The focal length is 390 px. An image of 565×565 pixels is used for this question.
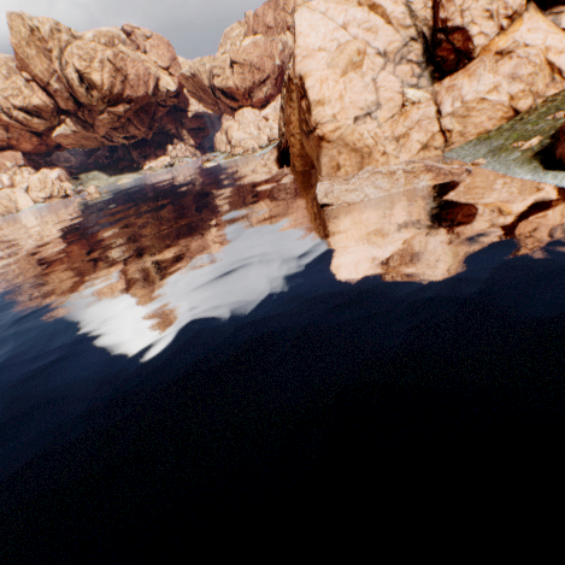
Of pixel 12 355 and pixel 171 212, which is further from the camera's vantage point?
pixel 171 212

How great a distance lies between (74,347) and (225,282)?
349 inches

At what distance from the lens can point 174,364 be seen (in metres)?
16.2

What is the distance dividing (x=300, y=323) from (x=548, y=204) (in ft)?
55.4

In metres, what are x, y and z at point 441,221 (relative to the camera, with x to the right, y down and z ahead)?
(9.93, -3.80, 24.12)

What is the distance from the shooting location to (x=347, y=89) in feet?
161

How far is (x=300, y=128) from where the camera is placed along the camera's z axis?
5136 cm

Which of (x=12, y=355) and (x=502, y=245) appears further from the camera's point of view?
(x=12, y=355)

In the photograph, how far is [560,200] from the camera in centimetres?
2244

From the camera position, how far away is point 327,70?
1913 inches

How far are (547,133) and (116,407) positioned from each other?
36984 mm

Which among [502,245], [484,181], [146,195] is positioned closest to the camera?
[502,245]

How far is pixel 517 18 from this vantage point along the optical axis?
4375 cm

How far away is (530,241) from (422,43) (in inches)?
1707

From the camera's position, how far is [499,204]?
24.3m

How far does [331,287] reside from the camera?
63.3 ft

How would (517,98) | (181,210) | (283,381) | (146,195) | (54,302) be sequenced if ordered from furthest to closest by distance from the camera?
1. (146,195)
2. (181,210)
3. (517,98)
4. (54,302)
5. (283,381)

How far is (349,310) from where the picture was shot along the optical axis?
16.8 m

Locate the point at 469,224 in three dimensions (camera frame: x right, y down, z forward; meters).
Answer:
(10.85, -3.33, 22.44)

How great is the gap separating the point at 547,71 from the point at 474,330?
136ft

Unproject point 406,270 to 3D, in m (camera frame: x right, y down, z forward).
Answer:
(6.17, -0.57, 19.13)

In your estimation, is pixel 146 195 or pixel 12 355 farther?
pixel 146 195

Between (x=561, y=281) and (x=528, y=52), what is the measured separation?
125ft
